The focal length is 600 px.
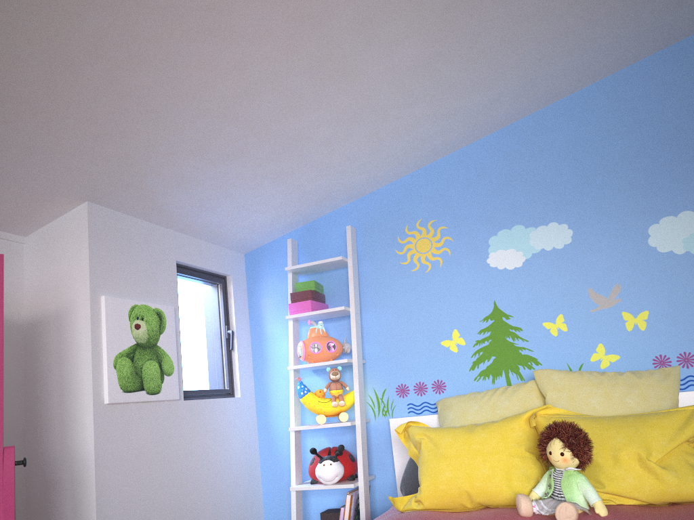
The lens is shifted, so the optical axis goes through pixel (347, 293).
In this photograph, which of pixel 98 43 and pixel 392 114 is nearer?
pixel 98 43

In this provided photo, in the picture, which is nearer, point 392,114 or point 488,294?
point 392,114

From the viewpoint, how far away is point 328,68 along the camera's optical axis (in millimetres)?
2172

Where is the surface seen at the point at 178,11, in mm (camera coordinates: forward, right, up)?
(1709, -480, 802)

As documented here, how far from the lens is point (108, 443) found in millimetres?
2387

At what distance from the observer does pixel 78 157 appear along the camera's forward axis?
2196 mm

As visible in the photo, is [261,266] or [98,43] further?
[261,266]

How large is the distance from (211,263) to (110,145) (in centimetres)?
114

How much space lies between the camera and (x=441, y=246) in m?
3.14

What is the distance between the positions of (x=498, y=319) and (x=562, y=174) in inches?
30.6

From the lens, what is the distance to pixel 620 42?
266 cm

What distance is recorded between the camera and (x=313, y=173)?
290 cm

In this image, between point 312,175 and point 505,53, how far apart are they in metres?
1.02

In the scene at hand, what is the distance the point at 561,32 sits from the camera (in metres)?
2.43

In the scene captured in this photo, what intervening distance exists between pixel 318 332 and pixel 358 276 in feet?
1.25

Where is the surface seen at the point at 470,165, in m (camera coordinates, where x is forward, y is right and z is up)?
(3.13, 0.64, 0.67)

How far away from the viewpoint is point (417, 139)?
9.54ft

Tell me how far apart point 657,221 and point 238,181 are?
1.93m

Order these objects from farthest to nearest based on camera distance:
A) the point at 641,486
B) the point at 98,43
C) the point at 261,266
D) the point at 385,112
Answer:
the point at 261,266 > the point at 385,112 > the point at 641,486 > the point at 98,43

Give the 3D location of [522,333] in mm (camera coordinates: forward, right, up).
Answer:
(2926, 857, -197)

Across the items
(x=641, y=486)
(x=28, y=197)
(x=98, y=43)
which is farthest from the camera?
(x=28, y=197)

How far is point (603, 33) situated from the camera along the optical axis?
254 centimetres

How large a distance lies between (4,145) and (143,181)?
56 cm
